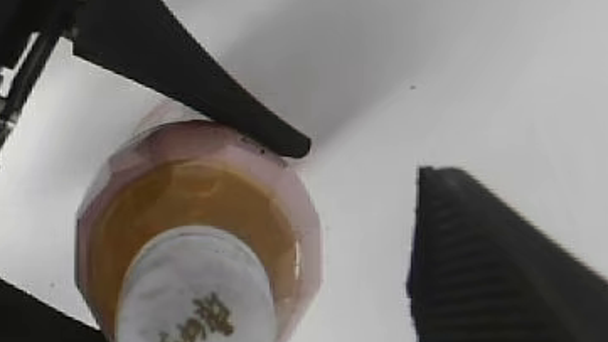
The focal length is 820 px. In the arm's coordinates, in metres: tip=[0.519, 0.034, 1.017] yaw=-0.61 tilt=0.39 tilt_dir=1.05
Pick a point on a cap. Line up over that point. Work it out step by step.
Cap: at (192, 324)
Going straight down, the gripper lands at: (212, 154)
Offset right in the picture ≈ -0.003 m
Offset up in the picture ≈ -0.023 m
Picture right, in the arm's axes = (cos(yaw), sin(yaw)) = (cos(-0.61), sin(-0.61)) = (0.820, -0.573)
Picture up, in the arm's axes = (-sin(yaw), cos(yaw)) = (0.573, 0.820)
Move = offset right * picture right + offset up * picture up = -0.003 * (0.820, -0.573) + (-0.023) * (0.573, 0.820) = (-0.016, -0.017) m
Target = tip + move = (0.519, 0.034) + (-0.016, -0.017) = (0.503, 0.017) m
Distance to move = sqrt((-0.016)^2 + (-0.017)^2) = 0.023 m
Lined up before moving (within 0.02 m)? 0.023 >= 0.02, so no
